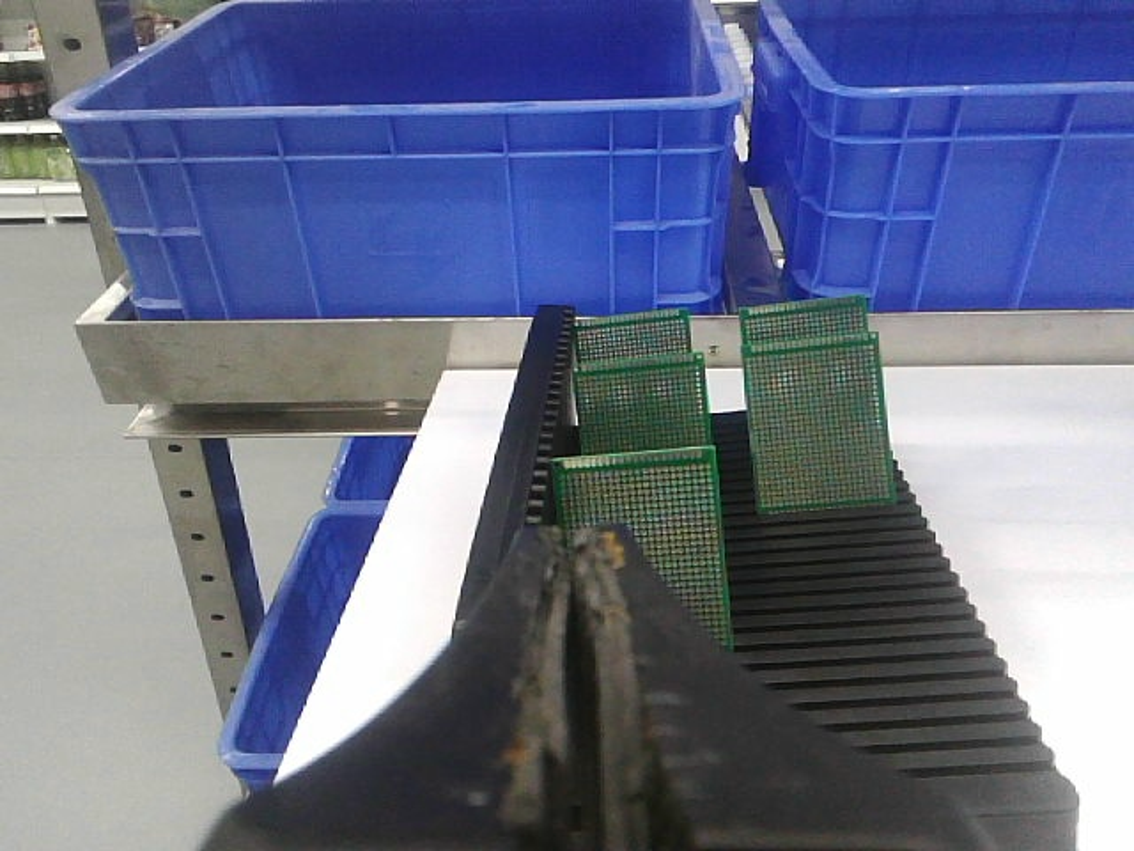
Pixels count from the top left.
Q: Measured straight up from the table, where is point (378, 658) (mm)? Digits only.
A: 0
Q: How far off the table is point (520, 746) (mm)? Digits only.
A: 202
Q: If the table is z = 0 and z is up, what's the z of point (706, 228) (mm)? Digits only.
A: 96
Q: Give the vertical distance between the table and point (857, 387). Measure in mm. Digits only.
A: 81
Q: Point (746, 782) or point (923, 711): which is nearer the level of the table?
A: point (923, 711)
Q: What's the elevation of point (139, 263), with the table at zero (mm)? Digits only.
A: 80
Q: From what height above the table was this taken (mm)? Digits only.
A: 256
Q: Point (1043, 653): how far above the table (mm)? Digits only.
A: 0
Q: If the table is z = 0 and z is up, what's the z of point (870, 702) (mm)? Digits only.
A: 32
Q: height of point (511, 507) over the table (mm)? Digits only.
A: 90
